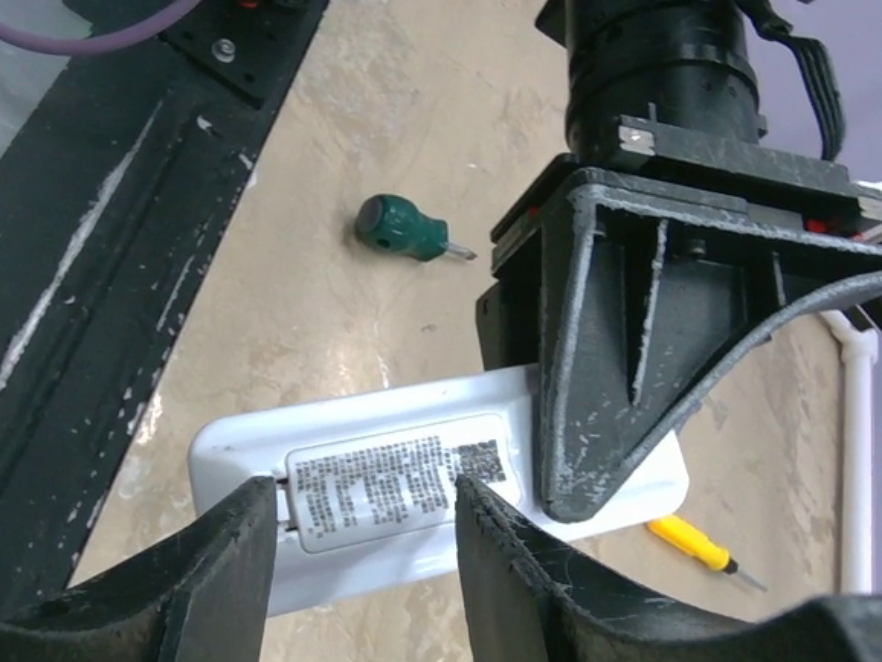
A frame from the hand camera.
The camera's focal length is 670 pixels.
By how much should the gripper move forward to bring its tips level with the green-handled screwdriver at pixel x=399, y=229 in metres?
0.253
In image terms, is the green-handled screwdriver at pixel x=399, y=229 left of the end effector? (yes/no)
No
